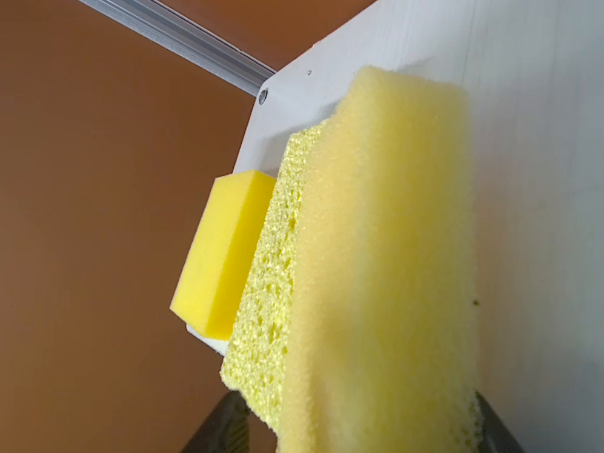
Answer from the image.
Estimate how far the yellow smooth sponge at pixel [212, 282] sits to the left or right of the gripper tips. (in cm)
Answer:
7.2 centimetres to the left
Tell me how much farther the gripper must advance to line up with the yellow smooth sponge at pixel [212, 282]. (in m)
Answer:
0.112 metres
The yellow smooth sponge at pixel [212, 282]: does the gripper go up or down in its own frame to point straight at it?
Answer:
down
